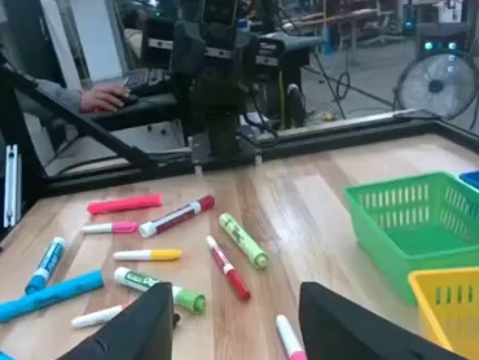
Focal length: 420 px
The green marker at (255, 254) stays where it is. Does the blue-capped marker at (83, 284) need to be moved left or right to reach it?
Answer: right
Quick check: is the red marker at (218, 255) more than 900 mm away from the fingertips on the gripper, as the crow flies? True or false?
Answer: False
